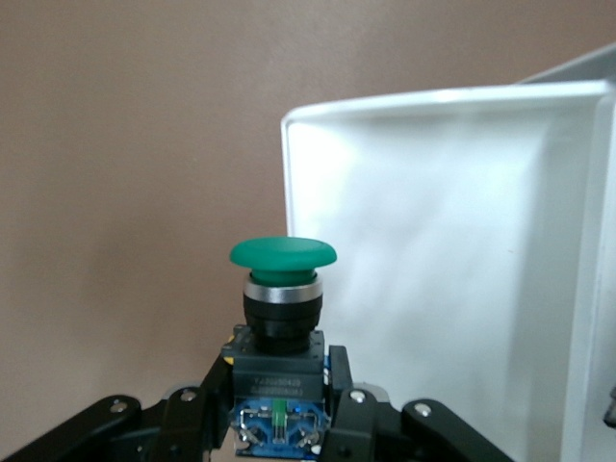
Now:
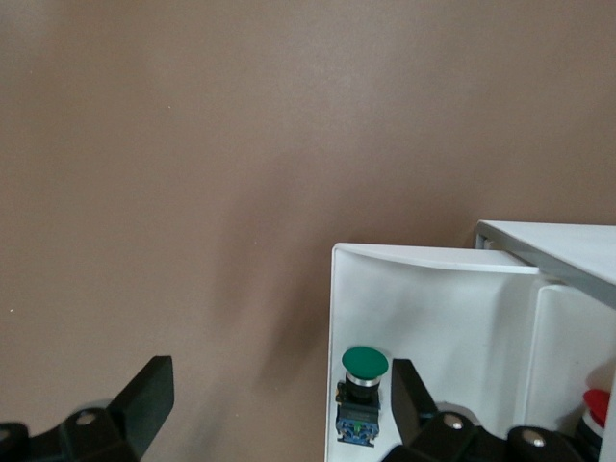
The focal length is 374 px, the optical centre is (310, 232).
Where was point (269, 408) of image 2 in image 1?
hidden
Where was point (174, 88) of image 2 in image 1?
out of view
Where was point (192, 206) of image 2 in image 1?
[107, 117]
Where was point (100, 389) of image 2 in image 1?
[24, 370]
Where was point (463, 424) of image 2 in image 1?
on the gripper
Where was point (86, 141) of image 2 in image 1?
out of view
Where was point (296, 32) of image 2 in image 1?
out of view
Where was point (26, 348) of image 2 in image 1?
out of view
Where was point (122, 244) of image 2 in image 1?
[26, 178]
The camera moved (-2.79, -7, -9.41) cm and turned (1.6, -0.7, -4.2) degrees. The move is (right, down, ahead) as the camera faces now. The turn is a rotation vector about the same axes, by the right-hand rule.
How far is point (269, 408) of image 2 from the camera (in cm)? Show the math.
Match in image 1: hidden, so can't triangulate
Depth by eye ≈ 44.0 cm
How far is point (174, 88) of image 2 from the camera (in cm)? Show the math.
Match in image 1: out of view, so can't triangulate
Depth by eye ≈ 38.0 cm
